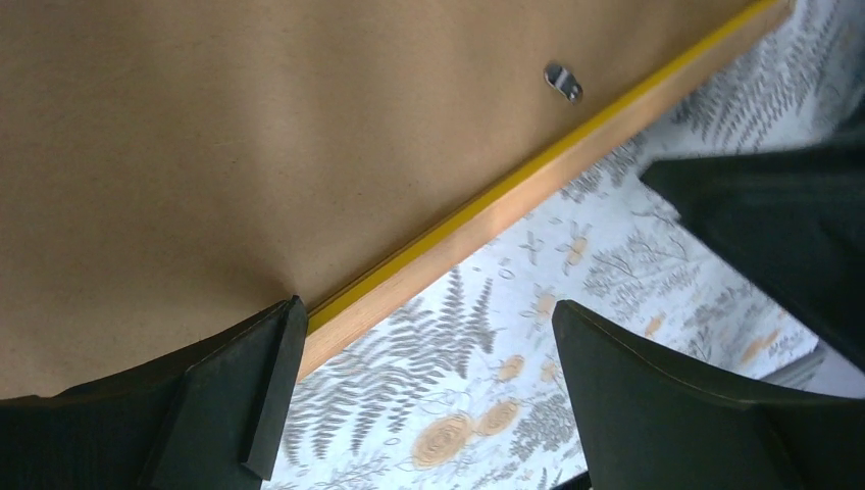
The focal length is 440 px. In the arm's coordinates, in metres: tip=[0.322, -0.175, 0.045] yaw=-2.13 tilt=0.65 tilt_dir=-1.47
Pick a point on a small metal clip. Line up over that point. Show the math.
Small metal clip: at (560, 77)
Spot straight below the gripper: (398, 275)
Offset right in the image ≈ 0.072 m
Offset up in the image ≈ 0.066 m
Image right, in the arm's axes = (cos(yaw), sin(yaw)) = (cos(-2.13), sin(-2.13)) = (-0.531, -0.848)
Image up, in the arm's axes = (-sin(yaw), cos(yaw)) = (0.848, -0.531)
Move = offset right * image right + offset up * image up = 0.072 * (-0.531, -0.848) + 0.066 * (0.848, -0.531) = (0.018, -0.096) m
Target = tip + move = (0.322, -0.175) + (0.018, -0.096) = (0.340, -0.271) m
Distance to move = sqrt(0.018^2 + (-0.096)^2) = 0.098 m
Lined up before moving (within 0.02 m)? 0.098 >= 0.02, so no
